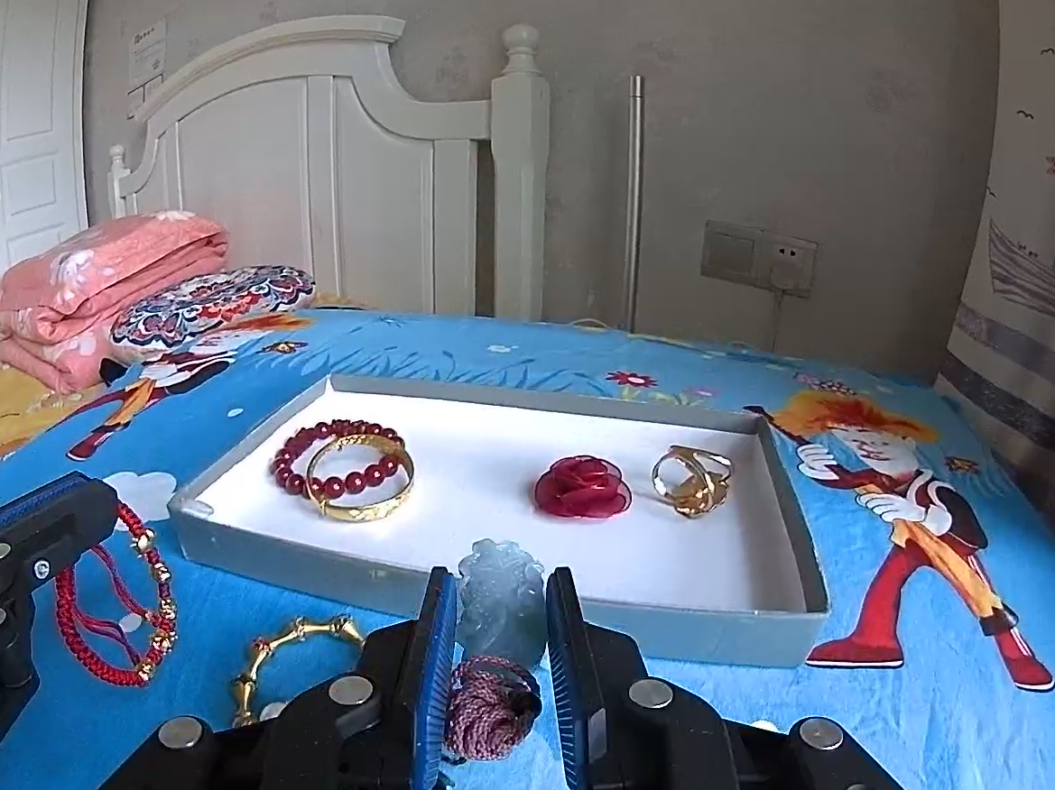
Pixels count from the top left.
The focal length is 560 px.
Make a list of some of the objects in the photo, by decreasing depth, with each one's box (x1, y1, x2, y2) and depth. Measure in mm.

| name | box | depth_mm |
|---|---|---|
| white wall socket | [701, 221, 819, 298] | 737 |
| patterned pillow | [111, 265, 314, 354] | 731 |
| red bead bracelet | [271, 419, 404, 501] | 289 |
| gold bangle bracelet | [652, 446, 734, 519] | 271 |
| red fabric flower | [534, 455, 632, 519] | 267 |
| shallow white box | [171, 376, 828, 666] | 234 |
| gold bangle bracelet | [233, 614, 365, 728] | 208 |

